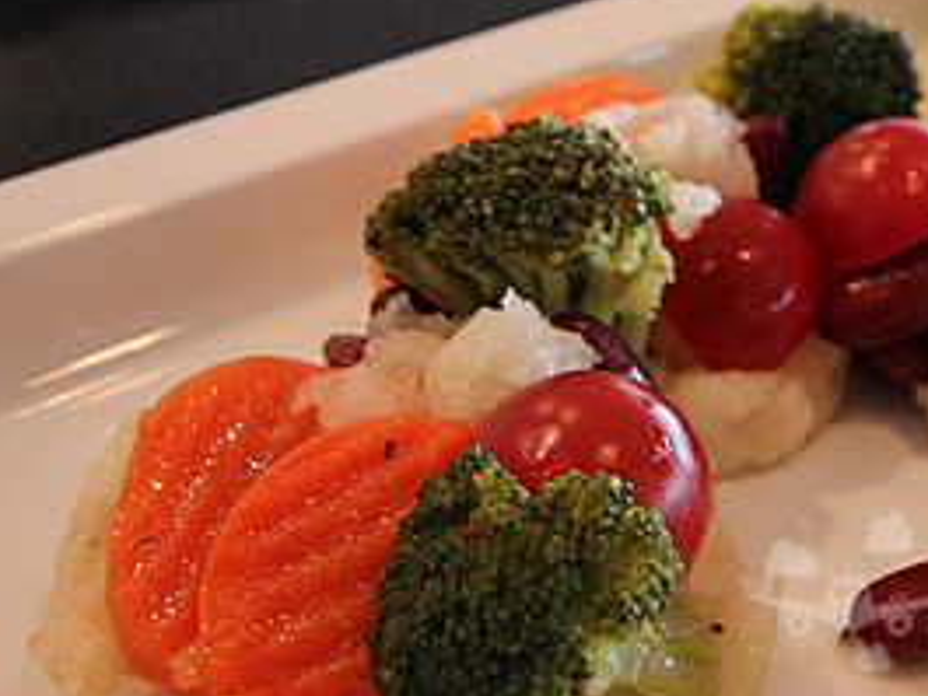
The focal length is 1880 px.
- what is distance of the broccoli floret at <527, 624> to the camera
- Roughly 19.2 cm
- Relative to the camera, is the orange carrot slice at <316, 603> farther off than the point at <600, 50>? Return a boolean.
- False
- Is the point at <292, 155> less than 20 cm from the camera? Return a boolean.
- False
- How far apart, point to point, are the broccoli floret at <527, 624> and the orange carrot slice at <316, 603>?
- Roughly 2.9 cm
